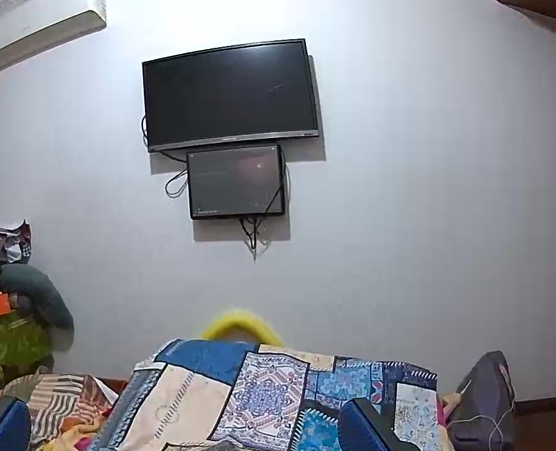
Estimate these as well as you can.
Pixel (50,329) appears at a camera distance of 1.71 m.
Relative to the camera, pixel (124,128) sits at a depth of 1.68 m.
The estimated depth of pixel (226,82) from the camera is 1.56 m.
Pixel (178,107) lies at roughly 1.57 m from the camera.
The photo places pixel (57,328) at a depth of 1.66 m.
Pixel (494,191) has a depth from the camera of 1.54 m.
In this image, the depth of pixel (458,233) is roughly 1.56 m.
